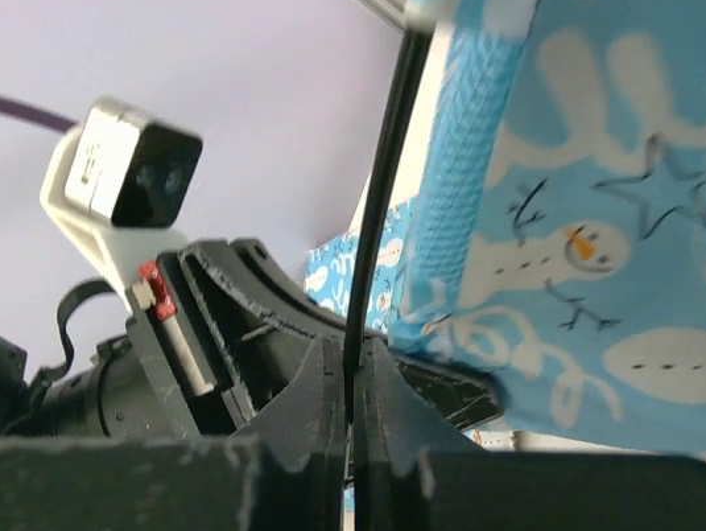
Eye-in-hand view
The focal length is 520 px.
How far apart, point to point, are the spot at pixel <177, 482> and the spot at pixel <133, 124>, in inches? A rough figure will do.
7 inches

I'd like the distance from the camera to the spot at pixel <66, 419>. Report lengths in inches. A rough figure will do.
7 inches

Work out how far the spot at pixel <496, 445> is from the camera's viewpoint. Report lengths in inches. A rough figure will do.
15 inches

